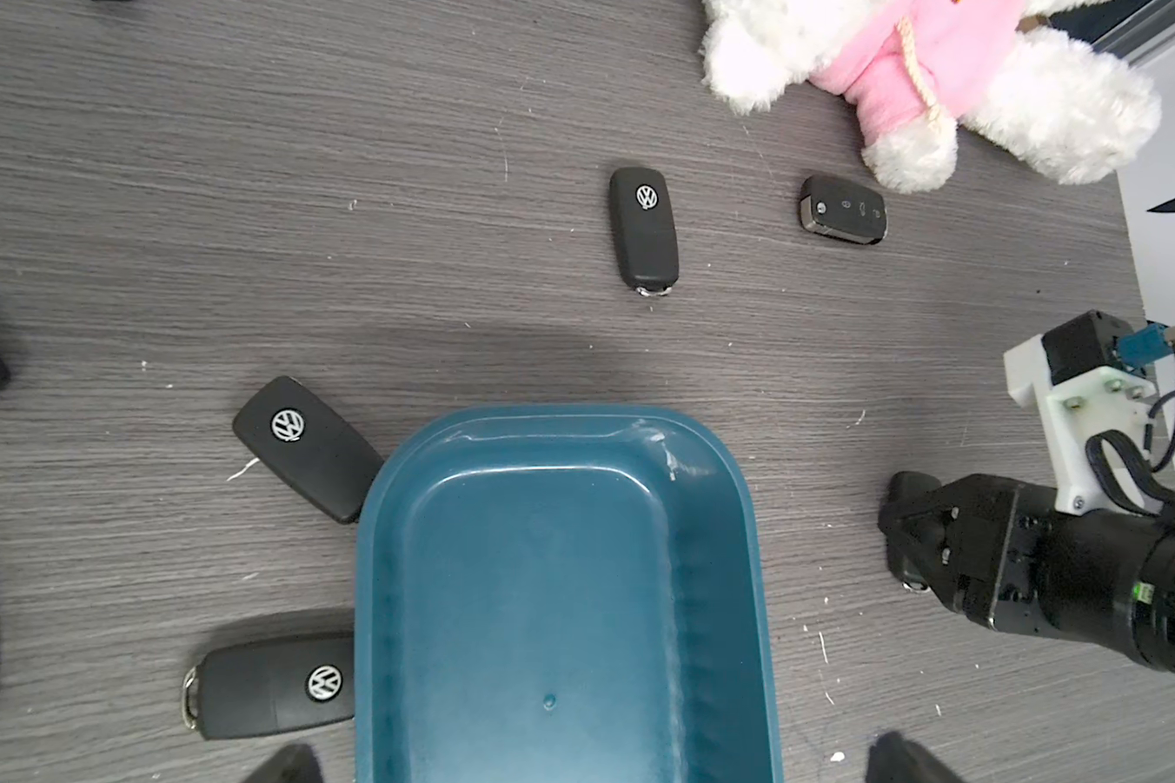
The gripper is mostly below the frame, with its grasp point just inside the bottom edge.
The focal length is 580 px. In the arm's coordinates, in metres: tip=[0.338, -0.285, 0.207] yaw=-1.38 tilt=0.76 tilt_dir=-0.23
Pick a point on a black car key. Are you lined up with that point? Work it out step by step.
Black car key: pixel (287, 426)
Going straight down, the gripper lands at: (439, 654)
Offset right in the image ≈ -0.070 m
Offset up in the image ≈ 0.092 m
Image right, in the arm's axes = (cos(yaw), sin(yaw)) = (cos(-1.38), sin(-1.38)) = (0.190, -0.982)
Image up, in the arm's axes = (-sin(yaw), cos(yaw)) = (0.982, 0.190)
Move = offset right · image right + offset up · image up = -0.070 · (0.190, -0.982) + 0.092 · (0.982, 0.190) = (0.077, 0.086) m
New position = tip + move = (0.338, -0.285) + (0.077, 0.086) = (0.415, -0.199) m
Length of the move = √(0.077² + 0.086²) = 0.115 m
Lined up (within 0.02 m)? 0.115 ≥ 0.02, so no
